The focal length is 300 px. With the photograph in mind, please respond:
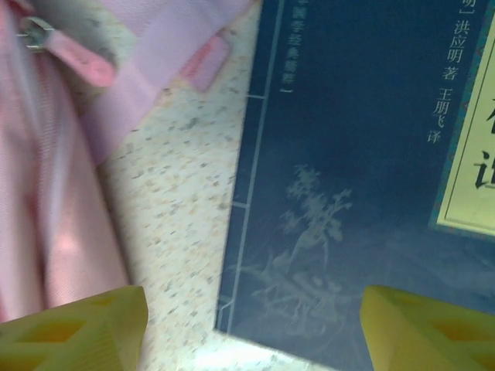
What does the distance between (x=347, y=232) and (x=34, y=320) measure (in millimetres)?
112

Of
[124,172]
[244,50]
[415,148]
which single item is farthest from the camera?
[124,172]

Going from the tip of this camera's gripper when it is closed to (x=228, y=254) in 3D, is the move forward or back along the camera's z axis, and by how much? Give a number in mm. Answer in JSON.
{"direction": "forward", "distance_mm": 55}

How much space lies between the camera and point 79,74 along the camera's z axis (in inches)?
6.36

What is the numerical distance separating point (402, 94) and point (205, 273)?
0.125 metres

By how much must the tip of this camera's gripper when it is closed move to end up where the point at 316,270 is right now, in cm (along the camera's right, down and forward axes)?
(2.9, 0.3, 4.4)

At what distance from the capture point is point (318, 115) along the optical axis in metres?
0.128

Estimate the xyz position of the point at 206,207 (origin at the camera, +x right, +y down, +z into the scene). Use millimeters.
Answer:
(-21, 10, 155)

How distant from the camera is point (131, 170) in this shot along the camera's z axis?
0.162 metres

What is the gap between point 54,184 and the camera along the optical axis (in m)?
0.137

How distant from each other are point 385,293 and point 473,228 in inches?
2.48

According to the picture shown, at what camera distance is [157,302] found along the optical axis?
0.560 feet

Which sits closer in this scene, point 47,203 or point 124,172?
point 47,203

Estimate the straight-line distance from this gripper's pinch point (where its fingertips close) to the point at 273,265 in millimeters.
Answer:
50

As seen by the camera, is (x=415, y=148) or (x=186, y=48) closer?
(x=415, y=148)

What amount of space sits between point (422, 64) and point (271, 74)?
5.9cm

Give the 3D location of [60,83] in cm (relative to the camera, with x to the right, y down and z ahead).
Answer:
(-9.0, -5.1, 14.4)

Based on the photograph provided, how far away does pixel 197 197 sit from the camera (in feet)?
0.511

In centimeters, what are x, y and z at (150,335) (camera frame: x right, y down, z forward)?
(-5.7, 8.6, 17.5)

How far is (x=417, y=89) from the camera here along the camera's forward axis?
0.381 feet

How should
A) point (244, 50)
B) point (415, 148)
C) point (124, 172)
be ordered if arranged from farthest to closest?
point (124, 172), point (244, 50), point (415, 148)

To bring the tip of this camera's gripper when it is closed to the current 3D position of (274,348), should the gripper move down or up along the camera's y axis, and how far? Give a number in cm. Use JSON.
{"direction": "down", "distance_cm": 4.4}

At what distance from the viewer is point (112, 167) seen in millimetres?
165

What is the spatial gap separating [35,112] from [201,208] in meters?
0.087

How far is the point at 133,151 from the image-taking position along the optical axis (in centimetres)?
16.1

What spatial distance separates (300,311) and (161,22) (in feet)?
0.507

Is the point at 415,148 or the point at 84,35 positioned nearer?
the point at 415,148
